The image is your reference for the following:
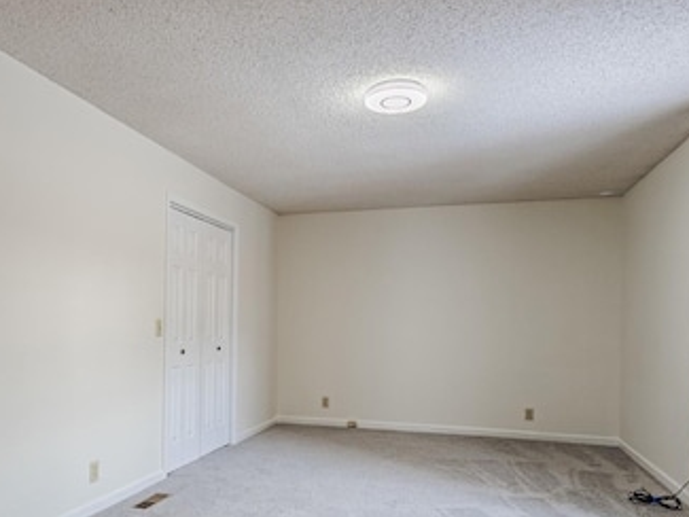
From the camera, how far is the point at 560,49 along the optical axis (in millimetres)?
3186

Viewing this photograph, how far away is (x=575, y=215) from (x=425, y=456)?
298 centimetres

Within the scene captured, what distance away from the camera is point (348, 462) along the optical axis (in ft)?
16.8

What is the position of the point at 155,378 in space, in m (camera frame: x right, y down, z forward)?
(-1.41, 0.89, 4.32)

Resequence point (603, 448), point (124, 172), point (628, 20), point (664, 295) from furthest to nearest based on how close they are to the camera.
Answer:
point (603, 448) → point (664, 295) → point (124, 172) → point (628, 20)

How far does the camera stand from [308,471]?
4.75m

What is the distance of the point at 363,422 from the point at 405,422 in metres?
0.48

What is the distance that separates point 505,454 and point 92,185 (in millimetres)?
4290

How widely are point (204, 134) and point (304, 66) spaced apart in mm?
1294

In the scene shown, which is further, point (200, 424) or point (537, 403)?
point (537, 403)

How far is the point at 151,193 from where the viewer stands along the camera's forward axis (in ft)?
14.4

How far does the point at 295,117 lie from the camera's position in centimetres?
404

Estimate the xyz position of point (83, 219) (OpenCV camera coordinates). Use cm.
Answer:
(-157, -23, 354)

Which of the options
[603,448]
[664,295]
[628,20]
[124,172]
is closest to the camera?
[628,20]

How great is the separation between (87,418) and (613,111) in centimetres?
371

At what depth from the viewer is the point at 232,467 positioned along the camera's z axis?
4768 mm

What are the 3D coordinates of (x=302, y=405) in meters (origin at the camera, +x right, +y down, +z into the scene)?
(-0.52, 1.76, 7.09)

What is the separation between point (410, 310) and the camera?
694cm

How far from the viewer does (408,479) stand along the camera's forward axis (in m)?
4.63

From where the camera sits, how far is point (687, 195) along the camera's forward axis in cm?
463

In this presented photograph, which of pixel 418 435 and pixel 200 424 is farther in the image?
pixel 418 435

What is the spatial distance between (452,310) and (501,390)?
100cm

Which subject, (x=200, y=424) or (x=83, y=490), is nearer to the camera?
(x=83, y=490)
